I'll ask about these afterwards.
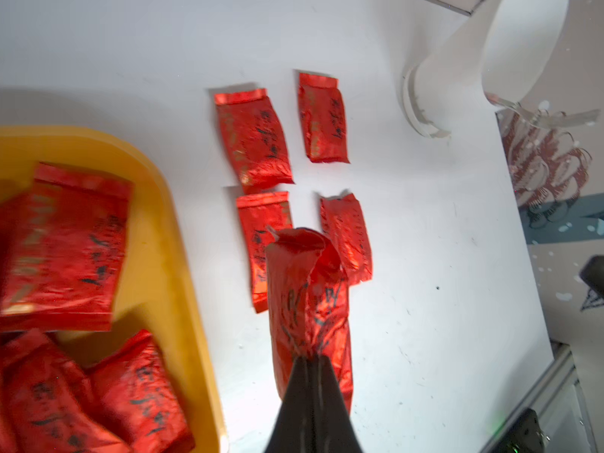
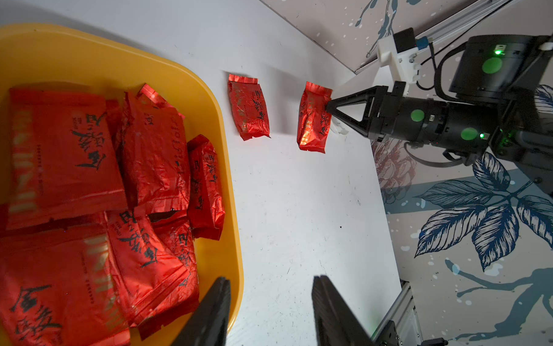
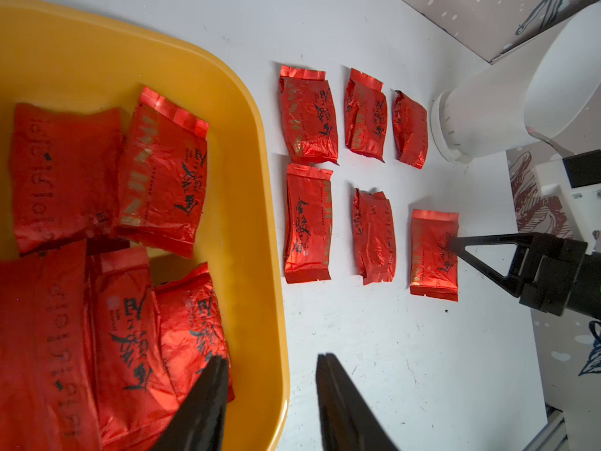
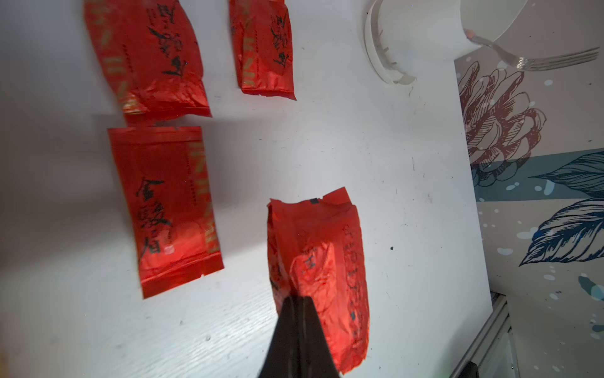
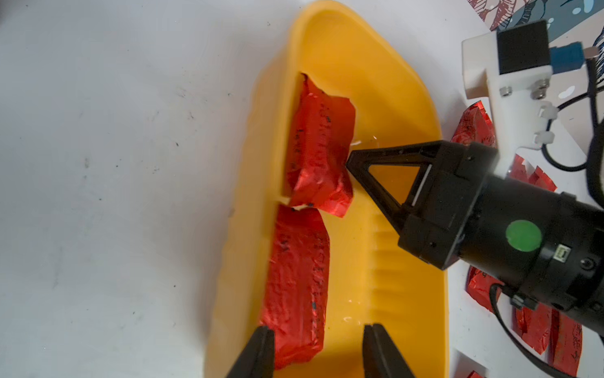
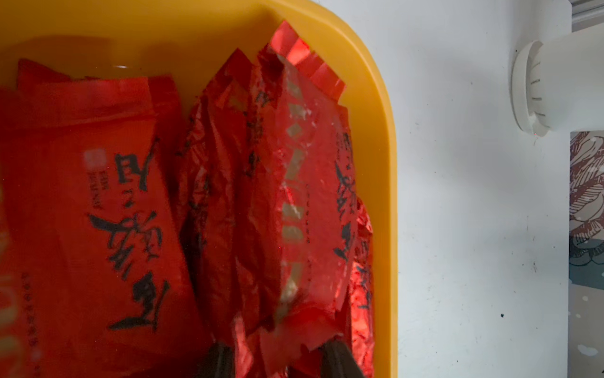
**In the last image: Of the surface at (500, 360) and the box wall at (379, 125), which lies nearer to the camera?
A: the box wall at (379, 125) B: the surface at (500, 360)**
A

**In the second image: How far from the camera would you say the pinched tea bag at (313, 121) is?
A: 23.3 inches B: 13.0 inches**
B

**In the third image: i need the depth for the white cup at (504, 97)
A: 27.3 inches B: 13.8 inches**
B

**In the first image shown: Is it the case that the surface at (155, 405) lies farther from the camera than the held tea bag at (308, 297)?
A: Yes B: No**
A

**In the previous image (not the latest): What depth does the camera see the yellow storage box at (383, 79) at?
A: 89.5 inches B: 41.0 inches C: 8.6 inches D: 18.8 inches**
C

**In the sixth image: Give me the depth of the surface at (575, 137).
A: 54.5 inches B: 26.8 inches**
B

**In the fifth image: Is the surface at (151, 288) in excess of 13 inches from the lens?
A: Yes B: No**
B

